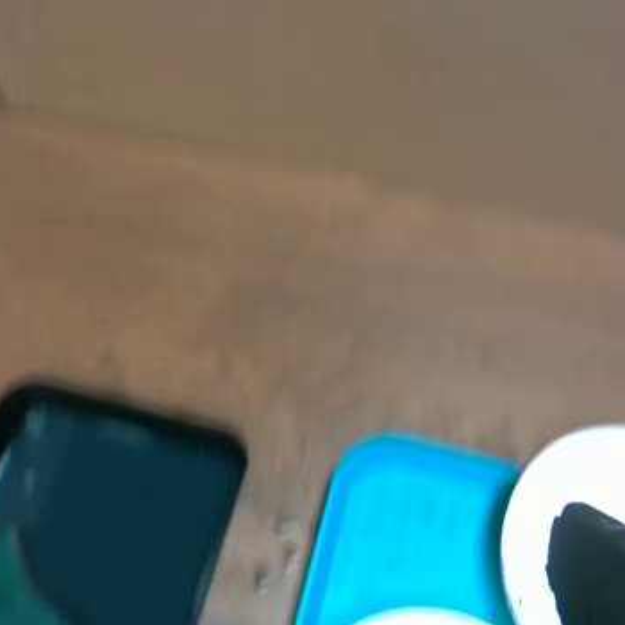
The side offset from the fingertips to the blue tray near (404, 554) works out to nine centimetres to the right.
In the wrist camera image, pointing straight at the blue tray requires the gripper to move down.
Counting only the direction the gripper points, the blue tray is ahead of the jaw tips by twenty-one centimetres.
